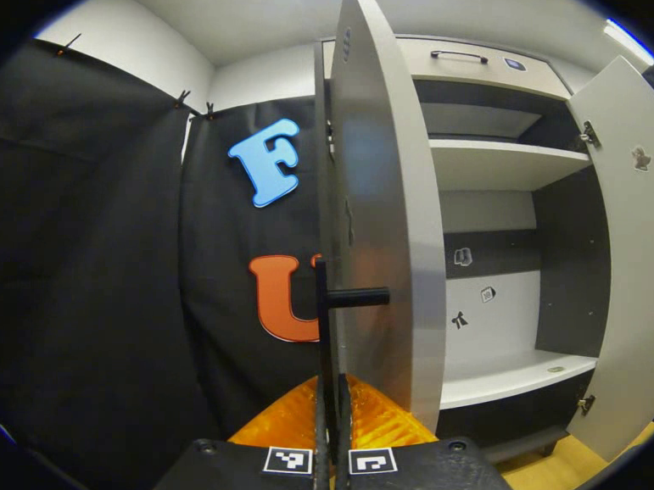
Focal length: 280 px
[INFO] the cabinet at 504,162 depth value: 14.3 inches
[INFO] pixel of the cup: Not in view
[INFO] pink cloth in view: False
